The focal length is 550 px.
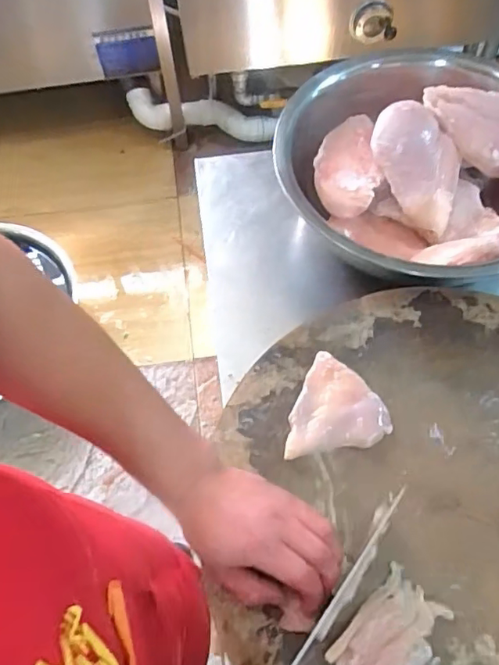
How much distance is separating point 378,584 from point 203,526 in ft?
0.511

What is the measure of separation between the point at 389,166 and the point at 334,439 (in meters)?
0.348

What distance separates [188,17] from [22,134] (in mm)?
817

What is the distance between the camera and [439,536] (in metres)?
0.476

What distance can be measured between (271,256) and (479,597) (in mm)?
450

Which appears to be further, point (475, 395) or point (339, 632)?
point (475, 395)

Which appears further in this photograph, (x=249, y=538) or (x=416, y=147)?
(x=416, y=147)

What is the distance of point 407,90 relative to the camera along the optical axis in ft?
2.374

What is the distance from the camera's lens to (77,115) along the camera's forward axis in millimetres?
1927

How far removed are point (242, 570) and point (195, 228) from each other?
4.669ft

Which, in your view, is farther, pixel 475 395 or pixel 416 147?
pixel 416 147

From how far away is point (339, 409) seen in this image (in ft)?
1.715

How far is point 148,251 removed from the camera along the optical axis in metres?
1.735

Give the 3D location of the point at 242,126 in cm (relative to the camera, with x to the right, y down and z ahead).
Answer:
(-2.1, -68.7, 185.8)

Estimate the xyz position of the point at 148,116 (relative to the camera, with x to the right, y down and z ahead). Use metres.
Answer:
(-0.336, -0.725, 1.883)

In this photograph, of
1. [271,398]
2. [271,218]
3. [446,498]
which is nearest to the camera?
[446,498]

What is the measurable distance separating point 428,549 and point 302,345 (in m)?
0.224

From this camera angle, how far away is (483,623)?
0.442 m

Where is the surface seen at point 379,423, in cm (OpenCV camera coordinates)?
(12.2, 8.5, 51.4)

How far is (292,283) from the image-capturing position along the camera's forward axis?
2.282 feet

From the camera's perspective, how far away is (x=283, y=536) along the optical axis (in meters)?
0.426

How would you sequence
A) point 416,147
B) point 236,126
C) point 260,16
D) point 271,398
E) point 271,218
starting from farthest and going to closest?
point 236,126, point 260,16, point 271,218, point 416,147, point 271,398

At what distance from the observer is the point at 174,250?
5.733 feet
